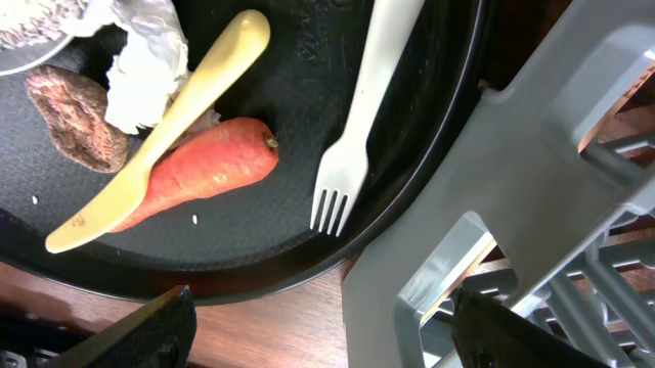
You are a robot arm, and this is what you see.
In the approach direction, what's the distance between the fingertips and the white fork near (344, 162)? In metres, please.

around 0.093 m

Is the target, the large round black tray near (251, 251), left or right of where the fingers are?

left

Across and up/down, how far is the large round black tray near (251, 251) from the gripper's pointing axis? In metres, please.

left by 0.050 m and down by 0.063 m

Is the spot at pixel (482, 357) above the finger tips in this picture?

no

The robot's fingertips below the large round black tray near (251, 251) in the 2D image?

yes

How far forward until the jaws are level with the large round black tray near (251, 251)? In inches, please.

around 4.4 in

